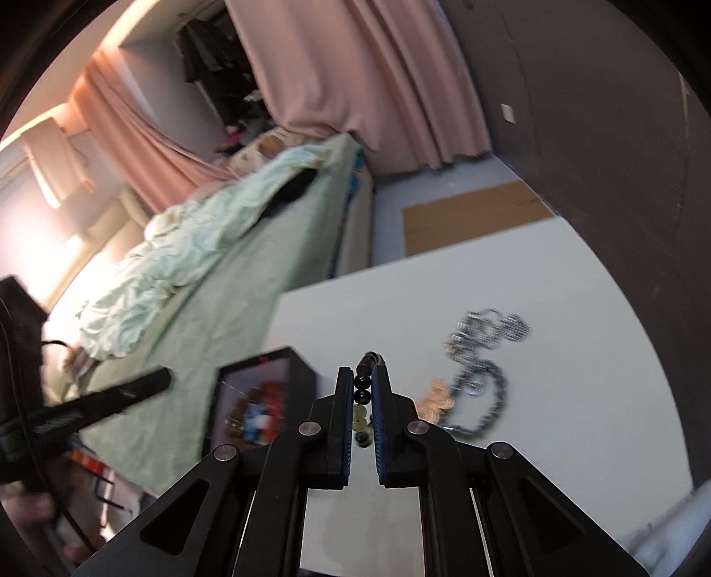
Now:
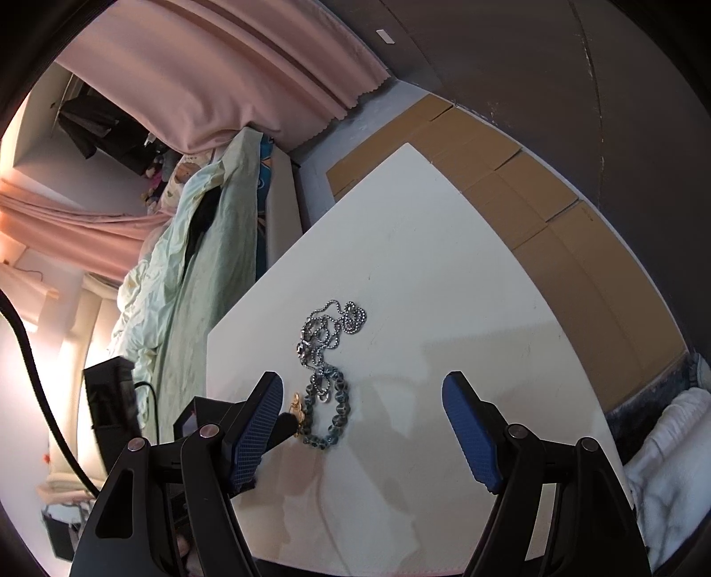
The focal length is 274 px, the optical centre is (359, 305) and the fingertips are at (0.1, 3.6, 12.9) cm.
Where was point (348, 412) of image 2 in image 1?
[505, 407]
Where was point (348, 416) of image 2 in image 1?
[504, 410]
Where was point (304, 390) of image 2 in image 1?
[450, 378]
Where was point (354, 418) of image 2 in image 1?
[510, 413]
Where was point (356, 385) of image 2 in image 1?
[515, 385]
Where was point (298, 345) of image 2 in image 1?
[450, 336]
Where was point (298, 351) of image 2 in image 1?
[447, 341]
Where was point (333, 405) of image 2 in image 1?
[486, 399]
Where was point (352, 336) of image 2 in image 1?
[514, 344]
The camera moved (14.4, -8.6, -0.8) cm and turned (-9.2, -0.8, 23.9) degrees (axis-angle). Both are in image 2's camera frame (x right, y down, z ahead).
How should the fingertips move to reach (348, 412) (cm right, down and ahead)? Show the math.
Match in image 1: (505, 407)
Lens distortion: too large to triangulate
Depth by eye ≈ 20.1 cm
Right of the camera ≈ -0.8 cm
Down from the camera ≈ 8.3 cm
From the fingertips = (right, down, depth) − fingertips = (-0.8, 8.3, 20.1) − (0.1, 3.6, 12.9) = (-0.9, 4.7, 7.2) cm
If I closed now, would that point be between the fingertips? no
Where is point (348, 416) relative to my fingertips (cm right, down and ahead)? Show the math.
Match in image 1: (504, 410)
Lens distortion: too large to triangulate
Depth by eye ≈ 20.0 cm
Right of the camera ≈ -0.8 cm
Down from the camera ≈ 8.6 cm
From the fingertips = (right, down, depth) − fingertips = (-0.8, 8.6, 20.0) − (0.1, 3.6, 12.9) = (-0.9, 5.0, 7.1) cm
If I closed now, would that point be between the fingertips? no
